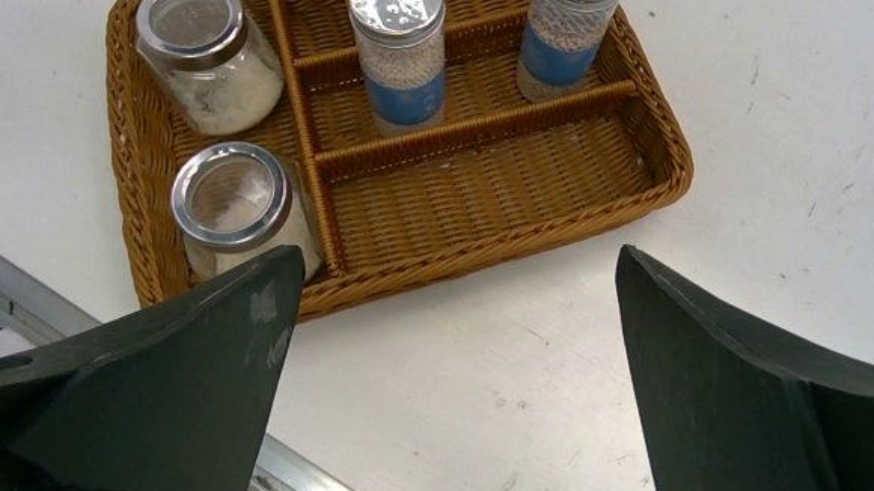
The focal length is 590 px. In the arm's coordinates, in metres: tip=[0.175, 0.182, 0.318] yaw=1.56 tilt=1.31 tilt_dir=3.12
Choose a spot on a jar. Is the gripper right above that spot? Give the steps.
Jar: pixel (216, 67)
Going straight down, the gripper lands at: (456, 390)
Error right in the image ≈ -0.168 m
Error up in the image ≈ 0.198 m
Image right, in the arm's axes = (cos(yaw), sin(yaw)) = (cos(1.56), sin(1.56)) = (0.011, 1.000)
Image up, in the arm's axes = (-sin(yaw), cos(yaw)) = (-1.000, 0.011)
Move = error right × image right + error up × image up = -0.168 × (0.011, 1.000) + 0.198 × (-1.000, 0.011) = (-0.200, -0.166) m
New position = tip + move = (0.175, 0.182) + (-0.200, -0.166) = (-0.025, 0.016) m
Length of the move = √((-0.200)² + (-0.166)²) = 0.260 m
Lined up (within 0.02 m)? 0.260 ≥ 0.02, so no
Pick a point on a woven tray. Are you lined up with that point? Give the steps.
Woven tray: pixel (517, 179)
Going straight down, the gripper lands at: (456, 390)
Error right in the image ≈ 0.047 m
Error up in the image ≈ 0.164 m
Image right, in the arm's axes = (cos(yaw), sin(yaw)) = (cos(1.56), sin(1.56)) = (0.011, 1.000)
Image up, in the arm's axes = (-sin(yaw), cos(yaw)) = (-1.000, 0.011)
Move = error right × image right + error up × image up = 0.047 × (0.011, 1.000) + 0.164 × (-1.000, 0.011) = (-0.163, 0.049) m
New position = tip + move = (0.175, 0.182) + (-0.163, 0.049) = (0.012, 0.231) m
Length of the move = √((-0.163)² + 0.049²) = 0.170 m
Lined up (within 0.02 m)? 0.170 ≥ 0.02, so no
